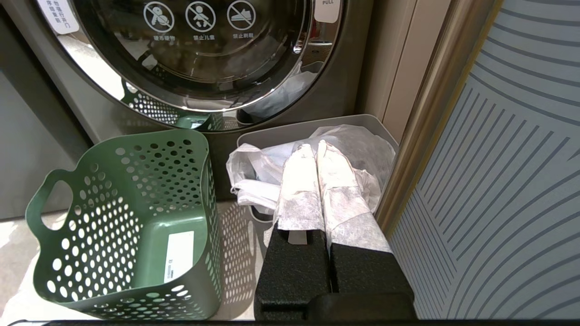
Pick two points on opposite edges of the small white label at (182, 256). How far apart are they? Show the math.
Actual size ≈ 7.3 cm
Opposite edges: (166, 256), (192, 257)
Apparent size = sqrt((192 - 166)^2 + (257 - 256)^2) = 26 px
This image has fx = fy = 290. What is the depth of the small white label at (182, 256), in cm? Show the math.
Distance = focal length * actual size / apparent size = 290 * 7.3 / 26 = 81.4 cm
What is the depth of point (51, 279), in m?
0.501
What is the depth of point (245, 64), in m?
0.611
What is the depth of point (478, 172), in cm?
29.2
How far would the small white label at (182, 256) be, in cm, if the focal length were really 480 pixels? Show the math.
Distance = focal length * actual size / apparent size = 480 * 7.3 / 26 = 134.8 cm
